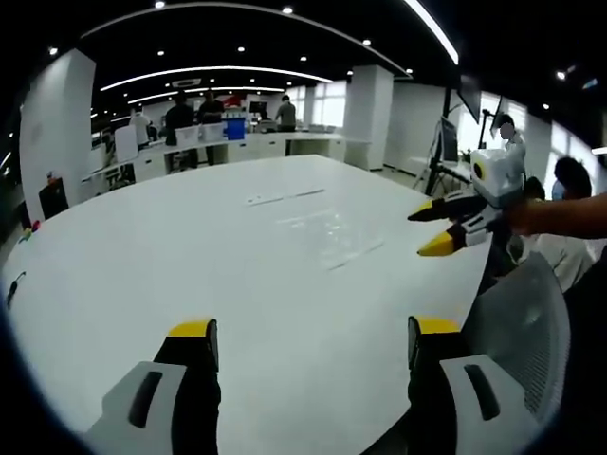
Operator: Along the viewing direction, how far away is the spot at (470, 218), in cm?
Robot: 20.5 centimeters.
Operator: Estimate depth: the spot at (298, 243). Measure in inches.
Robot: 16.5 inches.
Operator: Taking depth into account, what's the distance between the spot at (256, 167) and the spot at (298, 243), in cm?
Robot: 68.3 centimeters.
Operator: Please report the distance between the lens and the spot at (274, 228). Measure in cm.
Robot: 46.4 centimeters.
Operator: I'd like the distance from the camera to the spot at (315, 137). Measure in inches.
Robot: 120.8 inches.
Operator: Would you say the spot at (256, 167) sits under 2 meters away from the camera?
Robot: Yes.
